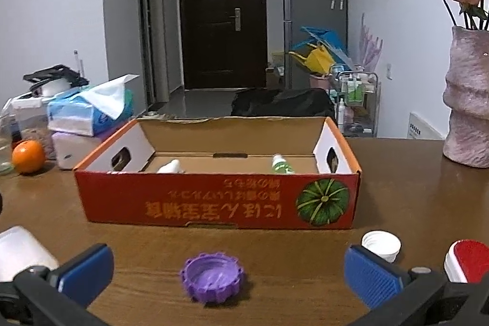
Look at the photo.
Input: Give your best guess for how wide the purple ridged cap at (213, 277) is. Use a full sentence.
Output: The real width of the purple ridged cap at (213, 277) is roughly 0.054 m.
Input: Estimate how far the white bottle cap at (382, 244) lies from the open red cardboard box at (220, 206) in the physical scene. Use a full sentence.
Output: The straight-line distance between the open red cardboard box at (220, 206) and the white bottle cap at (382, 244) is 0.179 m.
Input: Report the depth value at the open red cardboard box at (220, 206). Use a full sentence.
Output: Seen from the camera, the open red cardboard box at (220, 206) lies at a depth of 0.390 m.
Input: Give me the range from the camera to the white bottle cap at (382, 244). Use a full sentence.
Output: The depth of the white bottle cap at (382, 244) is 0.334 m.
